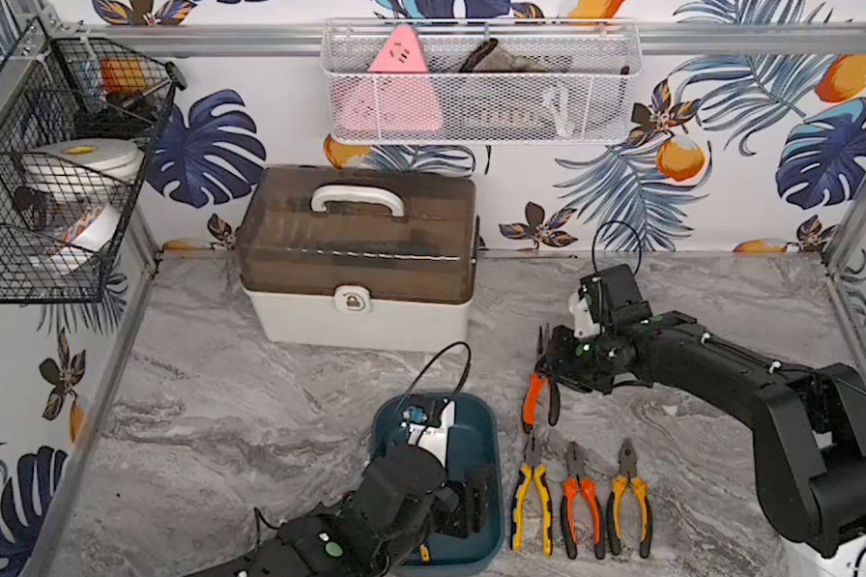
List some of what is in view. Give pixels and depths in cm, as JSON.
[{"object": "orange black cutting pliers", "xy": [628, 476], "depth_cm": 96.0}, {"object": "orange long nose pliers", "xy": [571, 485], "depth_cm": 95.7}, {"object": "pink triangle card", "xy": [395, 95], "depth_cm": 88.5}, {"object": "white brown toolbox", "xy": [372, 258], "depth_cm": 92.4}, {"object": "white bowl in basket", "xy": [65, 187], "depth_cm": 81.9}, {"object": "black wire basket", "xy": [40, 190], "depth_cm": 82.6}]
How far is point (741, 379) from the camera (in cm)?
63.1
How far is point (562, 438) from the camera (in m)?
1.012
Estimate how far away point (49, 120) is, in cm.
98.5
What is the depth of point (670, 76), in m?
1.012
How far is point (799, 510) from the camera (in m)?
0.564
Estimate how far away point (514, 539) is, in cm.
91.0
